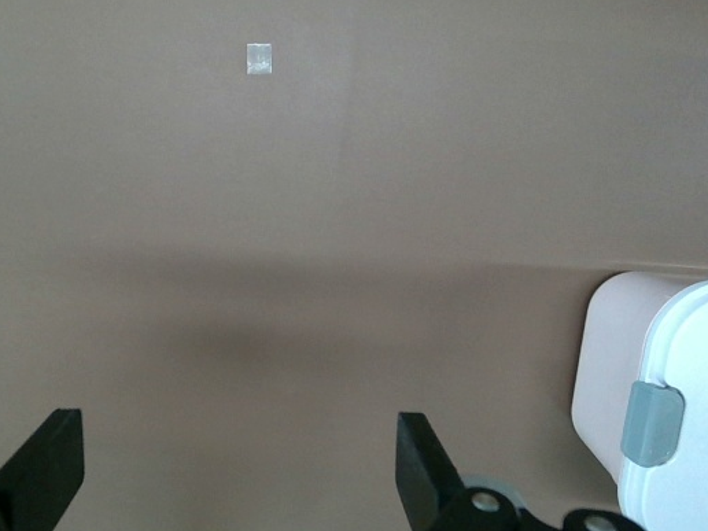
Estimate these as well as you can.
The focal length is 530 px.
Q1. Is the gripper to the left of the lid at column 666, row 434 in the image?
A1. yes

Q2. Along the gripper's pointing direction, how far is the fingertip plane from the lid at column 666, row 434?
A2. about 23.3 cm

